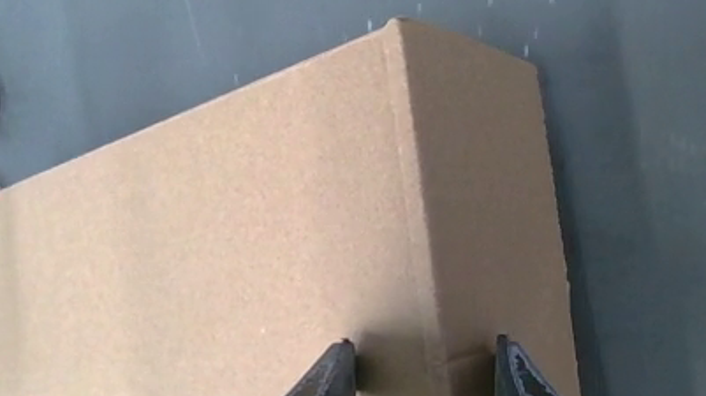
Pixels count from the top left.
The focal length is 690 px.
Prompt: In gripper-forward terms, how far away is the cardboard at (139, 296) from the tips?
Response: The cardboard at (139, 296) is 0.037 m ahead.

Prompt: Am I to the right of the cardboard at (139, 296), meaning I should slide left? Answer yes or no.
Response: Yes

